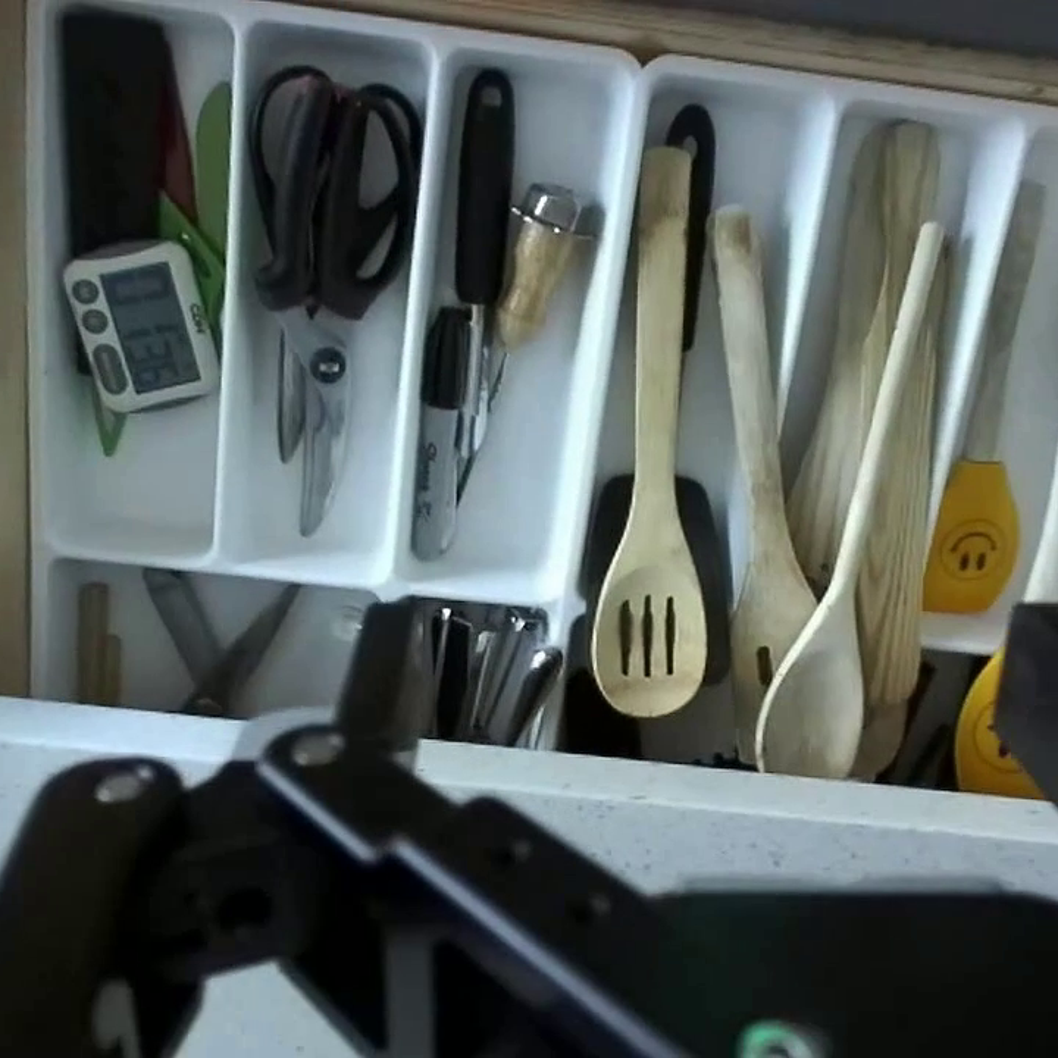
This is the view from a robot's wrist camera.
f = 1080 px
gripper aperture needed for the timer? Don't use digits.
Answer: Six centimetres.
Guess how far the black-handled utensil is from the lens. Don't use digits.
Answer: Fifty-three centimetres.
